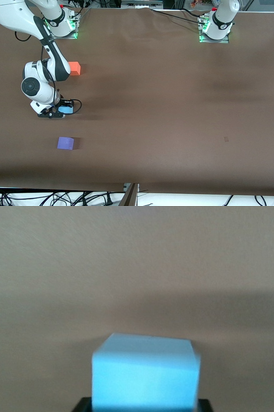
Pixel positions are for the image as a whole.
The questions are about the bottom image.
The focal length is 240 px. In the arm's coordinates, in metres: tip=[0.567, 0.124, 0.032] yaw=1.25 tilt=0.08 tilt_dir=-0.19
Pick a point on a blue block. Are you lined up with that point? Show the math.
Blue block: at (144, 386)
Going straight down, the gripper lands at: (146, 409)
Error right in the picture ≈ 0.000 m
Error up in the picture ≈ 0.028 m
Picture right, in the arm's axes = (cos(yaw), sin(yaw)) = (cos(1.25), sin(1.25)) = (0.315, 0.949)
Picture up, in the arm's axes = (-sin(yaw), cos(yaw)) = (-0.949, 0.315)
Move = error right * picture right + error up * picture up = 0.000 * (0.315, 0.949) + 0.028 * (-0.949, 0.315) = (-0.027, 0.009) m
Goal = tip + move = (0.567, 0.124) + (-0.027, 0.009) = (0.540, 0.133) m
Distance to move = sqrt((-0.027)^2 + 0.009^2) = 0.028 m
Lined up (within 0.02 m)? 0.028 >= 0.02, so no
